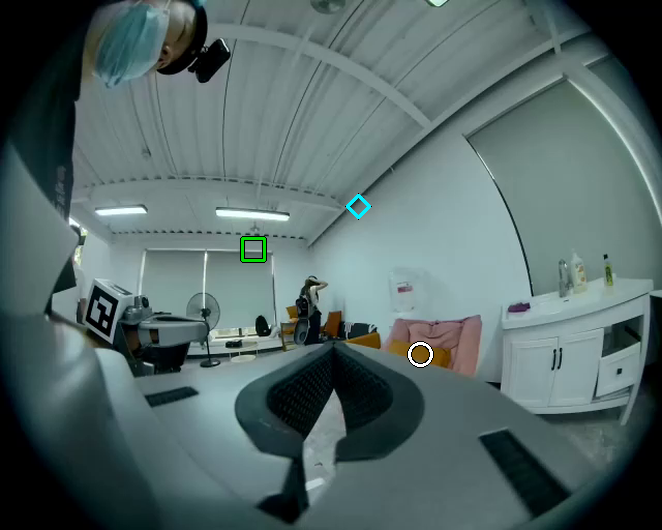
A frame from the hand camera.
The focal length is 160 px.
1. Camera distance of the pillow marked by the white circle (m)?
0.79
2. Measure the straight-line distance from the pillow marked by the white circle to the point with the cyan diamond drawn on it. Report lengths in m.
2.52
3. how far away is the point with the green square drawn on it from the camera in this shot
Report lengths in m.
3.82
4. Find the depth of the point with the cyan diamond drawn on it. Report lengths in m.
2.71
